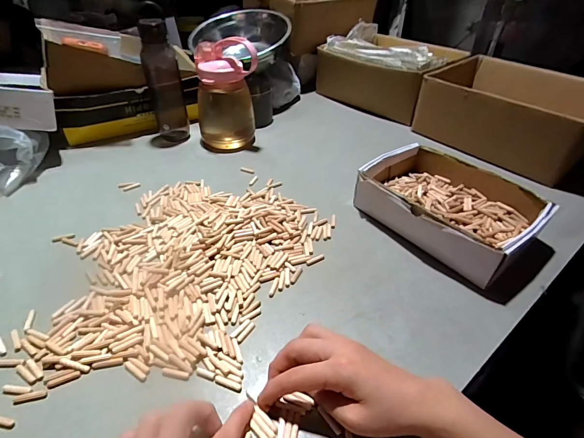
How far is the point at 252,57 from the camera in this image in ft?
2.070

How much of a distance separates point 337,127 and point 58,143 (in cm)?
61.8

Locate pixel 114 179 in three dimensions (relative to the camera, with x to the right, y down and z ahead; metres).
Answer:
(-0.326, -0.072, 0.624)

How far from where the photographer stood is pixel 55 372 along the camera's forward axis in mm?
351

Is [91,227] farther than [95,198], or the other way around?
[95,198]

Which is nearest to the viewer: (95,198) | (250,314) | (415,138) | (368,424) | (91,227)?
(368,424)

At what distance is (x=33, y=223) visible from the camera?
1.729 feet

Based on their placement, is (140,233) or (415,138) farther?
(415,138)

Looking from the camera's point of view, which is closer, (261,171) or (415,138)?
(261,171)

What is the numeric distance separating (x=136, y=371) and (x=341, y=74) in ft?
2.735

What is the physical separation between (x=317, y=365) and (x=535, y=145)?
0.653 meters

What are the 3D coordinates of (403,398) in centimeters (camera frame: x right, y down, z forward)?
(9.5, 15.2, 28.8)

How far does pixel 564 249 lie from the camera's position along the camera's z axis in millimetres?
516

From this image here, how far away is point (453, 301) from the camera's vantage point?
42.3 centimetres

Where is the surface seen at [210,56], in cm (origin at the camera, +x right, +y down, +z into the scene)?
(-15.7, -31.3, 65.2)

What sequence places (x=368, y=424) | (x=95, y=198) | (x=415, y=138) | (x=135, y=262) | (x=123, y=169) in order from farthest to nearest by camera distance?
1. (x=415, y=138)
2. (x=123, y=169)
3. (x=95, y=198)
4. (x=135, y=262)
5. (x=368, y=424)

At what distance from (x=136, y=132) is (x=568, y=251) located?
845mm

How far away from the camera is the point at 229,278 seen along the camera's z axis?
17.52 inches

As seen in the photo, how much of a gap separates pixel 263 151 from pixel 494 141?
1.651ft

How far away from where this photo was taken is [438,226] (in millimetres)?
450

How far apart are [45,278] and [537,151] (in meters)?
0.868

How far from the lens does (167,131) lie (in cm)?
72.3

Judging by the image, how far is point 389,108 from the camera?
2.839ft
